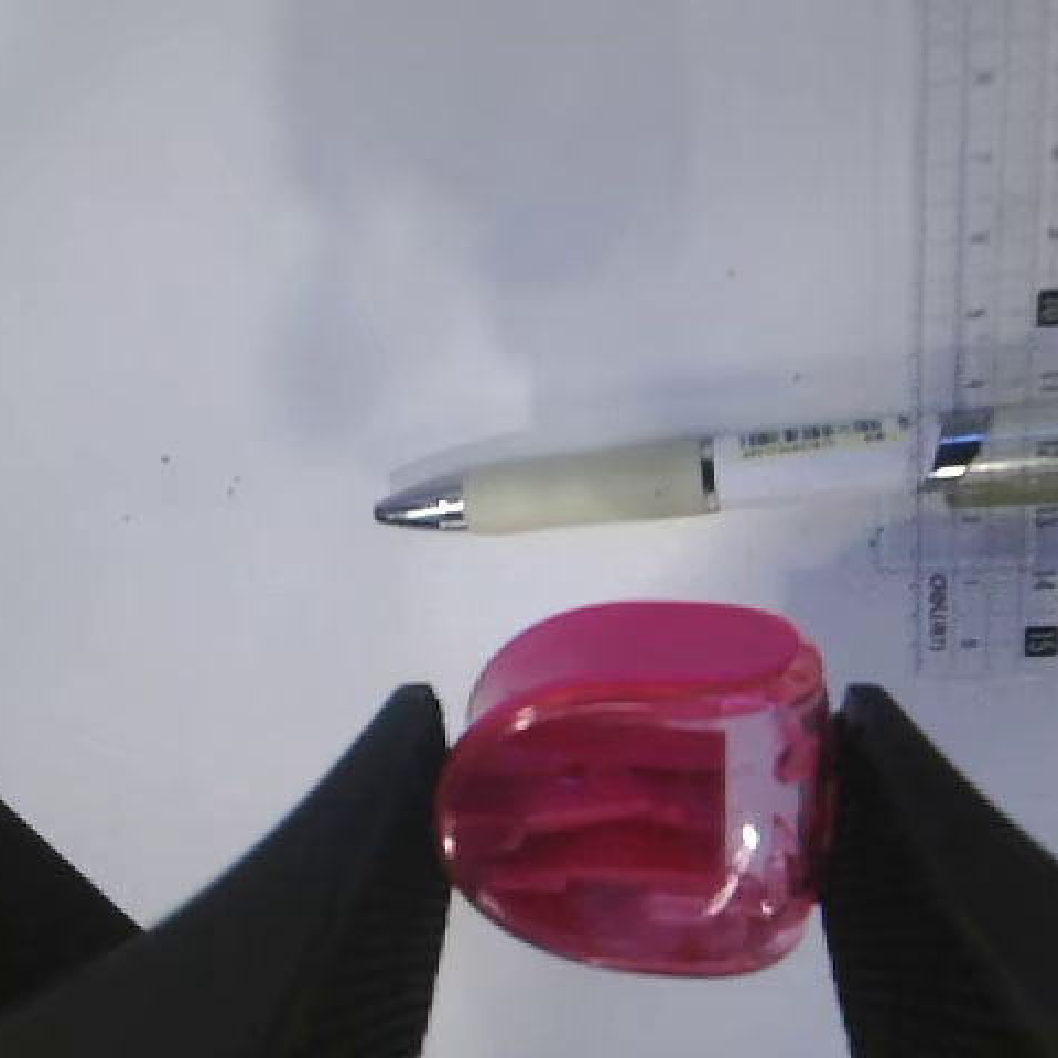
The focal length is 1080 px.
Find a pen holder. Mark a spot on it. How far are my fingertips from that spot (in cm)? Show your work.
Where the fingertips would meet: pixel (630, 713), depth: about 12.1 cm
Pen holder: pixel (633, 805), depth: about 10.6 cm
Forward = object depth - fingertip depth = 10.6 - 12.1 = -1.5 cm
Right of the fingertips: about 0.0 cm
Down from the fingertips: about 0.6 cm
Distance = sqrt(forward^2 + right^2 + down^2) = sqrt((-1.5)^2 + 0.0^2 + 0.6^2) = 1.6 cm
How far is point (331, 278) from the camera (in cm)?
17.2
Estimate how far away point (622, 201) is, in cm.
16.3
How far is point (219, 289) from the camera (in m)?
0.175
